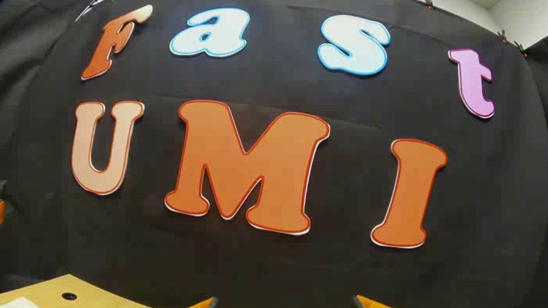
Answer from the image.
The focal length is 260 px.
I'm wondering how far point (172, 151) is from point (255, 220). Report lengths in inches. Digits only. 11.0
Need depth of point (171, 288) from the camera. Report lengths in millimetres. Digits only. 578
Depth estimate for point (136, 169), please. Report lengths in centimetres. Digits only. 59.1
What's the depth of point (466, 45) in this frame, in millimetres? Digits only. 571
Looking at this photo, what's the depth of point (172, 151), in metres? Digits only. 0.588
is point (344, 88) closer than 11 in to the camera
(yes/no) no
